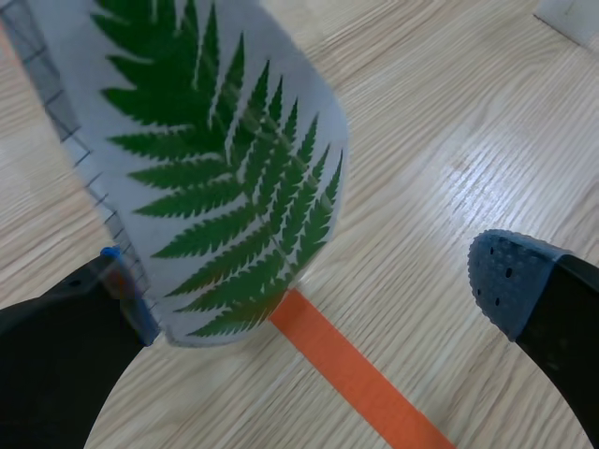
### depth of the surface at (487, 144)
I'd estimate 24.7 cm.

### Give me the depth of the surface at (467, 44).
It's 28.4 cm away.

### What is the depth value of the surface at (521, 352)?
Maybe 19.2 cm.

### Camera-wise, the surface at (557, 74) or the surface at (361, 389), which is closer?
The surface at (361, 389), it seems.

### Measure the surface at (557, 74) to the surface at (521, 352), straight line.
About 22.4 cm, straight-line.

